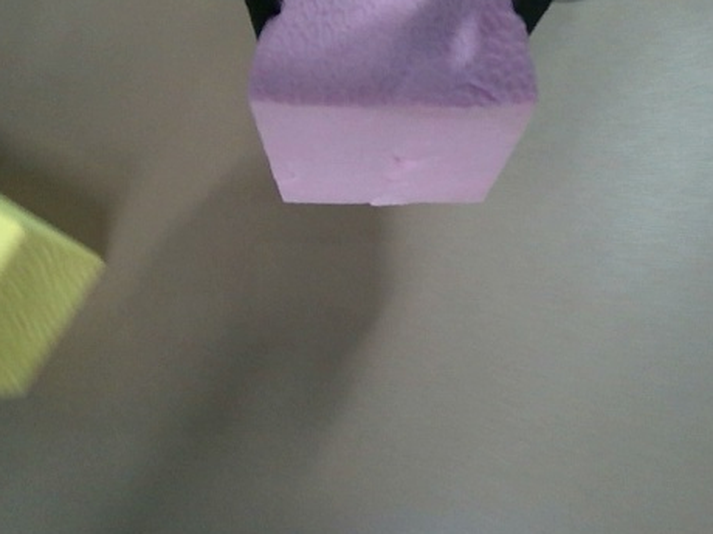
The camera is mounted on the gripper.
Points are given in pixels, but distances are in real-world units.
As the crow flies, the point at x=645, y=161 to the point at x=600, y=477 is 11.9 cm.
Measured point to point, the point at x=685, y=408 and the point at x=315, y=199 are 15.0 cm apart.
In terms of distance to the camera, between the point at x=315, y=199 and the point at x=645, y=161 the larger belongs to the point at x=645, y=161.
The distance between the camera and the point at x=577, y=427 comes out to 21.3 cm.
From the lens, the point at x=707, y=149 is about 23.0 cm away.
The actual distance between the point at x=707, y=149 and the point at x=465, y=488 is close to 15.8 cm.
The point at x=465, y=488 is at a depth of 21.2 cm.
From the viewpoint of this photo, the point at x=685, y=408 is 21.2 cm away.
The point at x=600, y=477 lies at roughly 21.0 cm from the camera.
